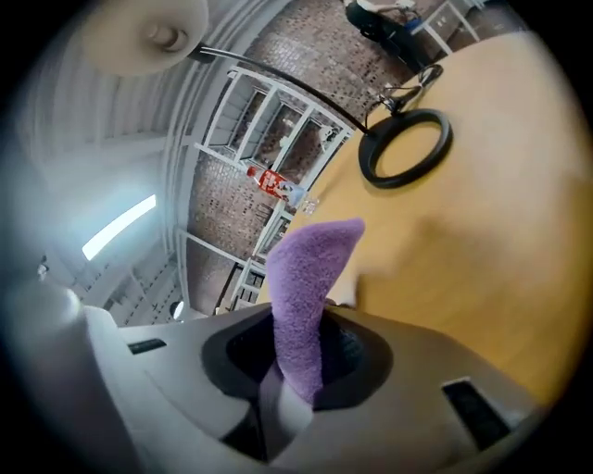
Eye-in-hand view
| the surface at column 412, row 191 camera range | 4.9 in |
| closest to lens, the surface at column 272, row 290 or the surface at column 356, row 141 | The surface at column 272, row 290 |
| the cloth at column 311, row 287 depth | 3.5 in |
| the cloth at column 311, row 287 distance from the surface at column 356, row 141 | 16.7 in |
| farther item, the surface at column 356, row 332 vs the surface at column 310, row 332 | The surface at column 310, row 332 |
